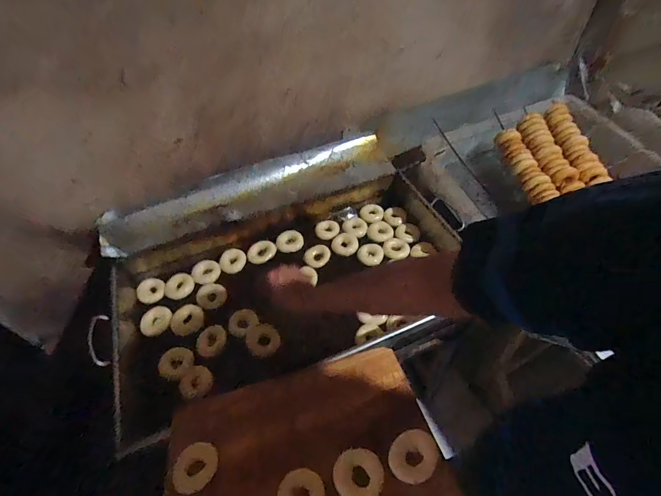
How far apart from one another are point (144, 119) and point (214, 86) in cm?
18.2

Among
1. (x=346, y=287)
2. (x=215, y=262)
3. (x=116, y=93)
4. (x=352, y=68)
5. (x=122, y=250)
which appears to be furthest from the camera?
(x=352, y=68)

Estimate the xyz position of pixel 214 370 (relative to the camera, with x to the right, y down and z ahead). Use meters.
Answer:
(-0.264, 0.277, 0.779)

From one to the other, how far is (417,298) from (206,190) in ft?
2.236

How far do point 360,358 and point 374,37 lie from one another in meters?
0.964

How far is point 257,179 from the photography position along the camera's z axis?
101.2 cm

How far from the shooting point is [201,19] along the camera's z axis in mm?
739

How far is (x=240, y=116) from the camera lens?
93.3 centimetres

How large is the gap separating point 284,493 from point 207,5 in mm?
915

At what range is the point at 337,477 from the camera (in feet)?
1.683

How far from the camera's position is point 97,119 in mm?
762

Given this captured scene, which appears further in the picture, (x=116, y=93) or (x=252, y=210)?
(x=252, y=210)

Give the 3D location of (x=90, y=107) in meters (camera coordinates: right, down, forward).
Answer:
(-0.520, -0.305, 0.745)

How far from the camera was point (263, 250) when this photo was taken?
101.5 centimetres

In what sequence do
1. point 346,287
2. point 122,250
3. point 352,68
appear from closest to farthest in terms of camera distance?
point 346,287, point 122,250, point 352,68

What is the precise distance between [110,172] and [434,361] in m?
1.270

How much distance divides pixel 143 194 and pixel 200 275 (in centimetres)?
25.3

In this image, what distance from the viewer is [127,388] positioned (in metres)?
0.762

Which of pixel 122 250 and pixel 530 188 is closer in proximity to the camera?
pixel 122 250

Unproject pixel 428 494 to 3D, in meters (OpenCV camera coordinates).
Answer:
(0.147, 0.369, 0.514)

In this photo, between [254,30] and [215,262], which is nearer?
[254,30]

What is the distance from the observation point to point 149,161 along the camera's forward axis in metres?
0.858

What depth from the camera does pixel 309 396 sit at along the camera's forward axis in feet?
2.038
